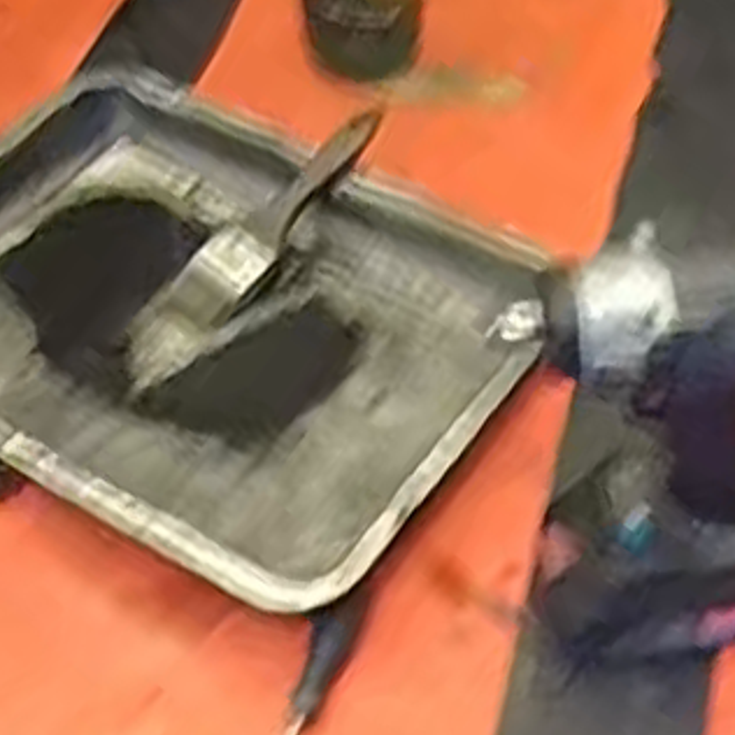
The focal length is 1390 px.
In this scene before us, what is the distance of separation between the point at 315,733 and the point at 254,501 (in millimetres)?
148

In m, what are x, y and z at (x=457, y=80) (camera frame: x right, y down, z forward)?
(0.066, -0.211, 1.021)

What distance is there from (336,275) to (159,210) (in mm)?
140

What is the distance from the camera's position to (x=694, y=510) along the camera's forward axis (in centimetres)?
65.5

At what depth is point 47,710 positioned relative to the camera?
2.303 ft

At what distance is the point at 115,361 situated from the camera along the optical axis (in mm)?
842

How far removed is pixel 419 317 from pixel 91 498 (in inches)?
9.86

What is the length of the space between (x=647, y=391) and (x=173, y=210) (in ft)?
1.589

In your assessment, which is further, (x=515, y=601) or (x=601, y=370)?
(x=515, y=601)

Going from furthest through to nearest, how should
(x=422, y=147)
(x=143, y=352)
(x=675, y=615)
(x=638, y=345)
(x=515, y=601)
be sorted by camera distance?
(x=422, y=147) → (x=143, y=352) → (x=515, y=601) → (x=675, y=615) → (x=638, y=345)

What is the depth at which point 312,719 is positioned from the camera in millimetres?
690

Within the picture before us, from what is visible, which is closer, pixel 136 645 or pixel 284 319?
pixel 136 645

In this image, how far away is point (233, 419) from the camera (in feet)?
2.689

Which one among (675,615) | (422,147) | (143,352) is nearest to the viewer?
(675,615)

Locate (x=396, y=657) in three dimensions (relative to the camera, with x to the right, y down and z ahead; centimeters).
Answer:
(1.5, 14.8, 71.3)

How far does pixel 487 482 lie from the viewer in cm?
78.0

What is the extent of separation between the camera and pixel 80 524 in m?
0.762

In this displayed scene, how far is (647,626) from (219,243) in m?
0.377

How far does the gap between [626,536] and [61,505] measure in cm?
31.1

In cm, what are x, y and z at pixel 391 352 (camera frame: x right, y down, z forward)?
(1.5, -0.9, 85.5)

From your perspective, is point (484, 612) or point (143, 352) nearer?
point (484, 612)

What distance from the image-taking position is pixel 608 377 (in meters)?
0.541

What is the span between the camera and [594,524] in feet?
2.228
